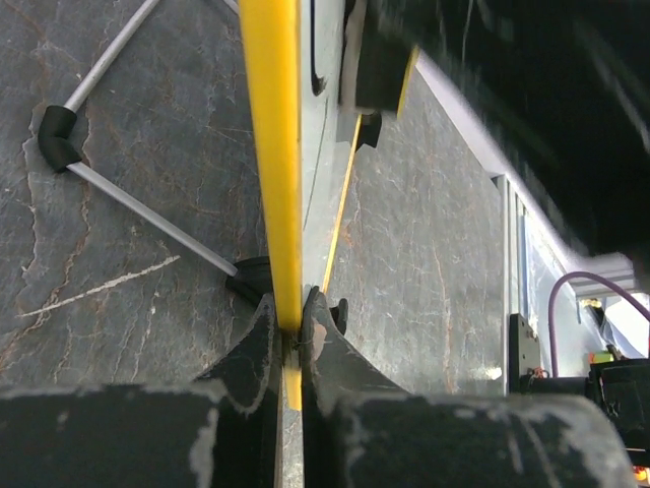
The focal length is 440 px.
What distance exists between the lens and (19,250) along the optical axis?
5.80 inches

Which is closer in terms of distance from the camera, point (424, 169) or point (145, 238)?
point (145, 238)

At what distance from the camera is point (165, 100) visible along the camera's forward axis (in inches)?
8.26

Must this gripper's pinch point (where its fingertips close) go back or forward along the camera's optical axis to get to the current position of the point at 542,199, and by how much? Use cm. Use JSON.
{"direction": "back", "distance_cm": 4.6}

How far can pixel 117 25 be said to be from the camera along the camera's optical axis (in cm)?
19.8

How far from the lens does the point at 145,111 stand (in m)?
0.20

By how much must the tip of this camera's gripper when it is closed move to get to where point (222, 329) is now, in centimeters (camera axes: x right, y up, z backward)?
(-3.8, -2.2, -5.8)

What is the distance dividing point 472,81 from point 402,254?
26.7 centimetres

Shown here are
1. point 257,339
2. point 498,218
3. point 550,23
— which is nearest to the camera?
point 550,23

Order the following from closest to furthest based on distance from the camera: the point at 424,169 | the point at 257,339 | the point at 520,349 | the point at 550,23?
the point at 550,23 → the point at 257,339 → the point at 424,169 → the point at 520,349

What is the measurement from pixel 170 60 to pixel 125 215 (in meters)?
0.09

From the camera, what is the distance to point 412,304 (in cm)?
35.1

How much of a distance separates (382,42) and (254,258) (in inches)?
5.89

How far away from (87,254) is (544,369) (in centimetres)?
54.3

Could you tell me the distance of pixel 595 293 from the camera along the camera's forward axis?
2.573ft

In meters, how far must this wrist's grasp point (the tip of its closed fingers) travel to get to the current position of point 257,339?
0.05

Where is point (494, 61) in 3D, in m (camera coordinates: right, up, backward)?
(0.033, 0.036, -0.089)

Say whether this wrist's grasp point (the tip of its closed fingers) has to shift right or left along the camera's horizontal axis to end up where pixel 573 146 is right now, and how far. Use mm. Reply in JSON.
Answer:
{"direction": "right", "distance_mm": 63}

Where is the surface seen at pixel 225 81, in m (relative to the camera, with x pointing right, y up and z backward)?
(-0.056, 0.092, -0.245)

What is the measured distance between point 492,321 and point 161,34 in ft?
1.34

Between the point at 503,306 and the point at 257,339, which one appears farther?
the point at 503,306

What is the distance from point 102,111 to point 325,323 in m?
0.14

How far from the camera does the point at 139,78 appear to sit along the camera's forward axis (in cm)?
20.1

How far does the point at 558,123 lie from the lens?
0.09 m

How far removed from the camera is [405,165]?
1.307ft

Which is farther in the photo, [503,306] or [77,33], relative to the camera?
[503,306]

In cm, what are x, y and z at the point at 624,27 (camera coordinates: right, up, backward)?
(4.9, 3.6, -7.5)
